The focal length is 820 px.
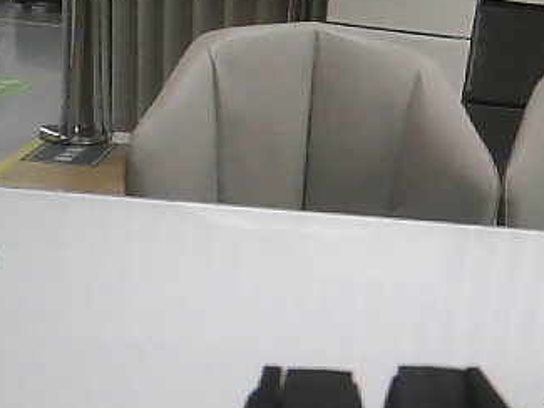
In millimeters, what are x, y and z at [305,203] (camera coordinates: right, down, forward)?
(48, -1, 1180)

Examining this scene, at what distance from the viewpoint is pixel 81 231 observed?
0.779m

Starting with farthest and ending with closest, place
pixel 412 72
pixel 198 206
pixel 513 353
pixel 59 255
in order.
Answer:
1. pixel 412 72
2. pixel 198 206
3. pixel 59 255
4. pixel 513 353

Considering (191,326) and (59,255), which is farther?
(59,255)

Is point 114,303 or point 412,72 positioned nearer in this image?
point 114,303

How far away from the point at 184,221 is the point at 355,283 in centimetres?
20.7

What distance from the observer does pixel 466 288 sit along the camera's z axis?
2.331ft

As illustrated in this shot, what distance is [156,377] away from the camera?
530 millimetres

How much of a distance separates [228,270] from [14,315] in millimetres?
180

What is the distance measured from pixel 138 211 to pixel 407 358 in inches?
14.42

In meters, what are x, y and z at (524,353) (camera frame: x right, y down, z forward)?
(0.188, 0.112, 0.592)

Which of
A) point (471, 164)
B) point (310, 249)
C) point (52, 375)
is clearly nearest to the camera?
point (52, 375)

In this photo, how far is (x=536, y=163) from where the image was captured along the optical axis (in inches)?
42.96

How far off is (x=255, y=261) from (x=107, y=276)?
129 millimetres

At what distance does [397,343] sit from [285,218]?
28.9 centimetres

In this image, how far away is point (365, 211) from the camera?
3.776 feet

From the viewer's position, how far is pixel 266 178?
115.4 cm

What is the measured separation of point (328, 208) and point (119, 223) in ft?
1.399

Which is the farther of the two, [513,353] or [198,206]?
[198,206]

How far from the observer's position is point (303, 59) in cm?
117.0

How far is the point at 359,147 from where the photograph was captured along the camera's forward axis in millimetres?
1148

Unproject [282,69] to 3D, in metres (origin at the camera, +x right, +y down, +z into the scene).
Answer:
(0.015, -0.188, 1.158)

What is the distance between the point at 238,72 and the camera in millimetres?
1136
